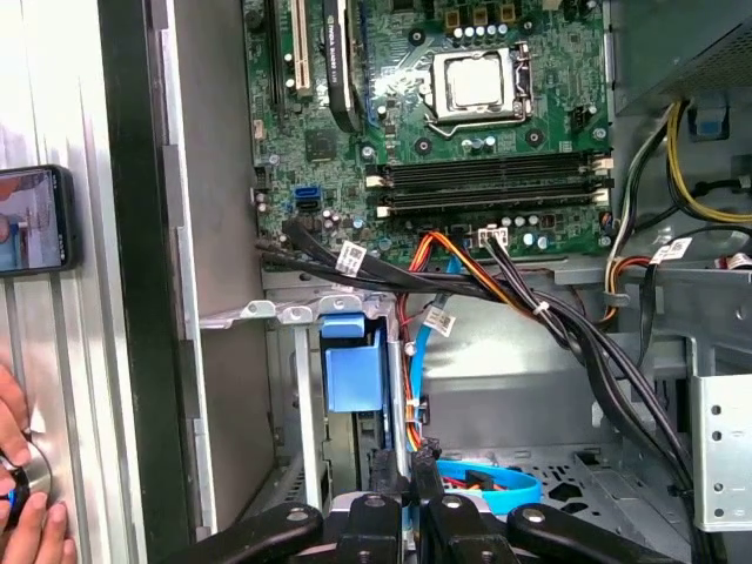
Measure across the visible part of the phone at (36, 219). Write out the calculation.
Physical span ≈ 7.9 cm
Edges: (31, 167), (41, 271)
Apparent span = √((41 - 31)² + (271 - 167)²) = 104 px
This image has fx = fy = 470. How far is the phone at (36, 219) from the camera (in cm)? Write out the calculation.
Distance = focal length · physical span / apparent span = 470 · 7.9 / 104 = 35.7 cm
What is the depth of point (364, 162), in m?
0.33
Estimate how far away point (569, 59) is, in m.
0.31
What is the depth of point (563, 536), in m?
0.10
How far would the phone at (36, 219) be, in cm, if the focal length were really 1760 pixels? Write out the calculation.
Distance = focal length · physical span / apparent span = 1760 · 7.9 / 104 = 133.7 cm
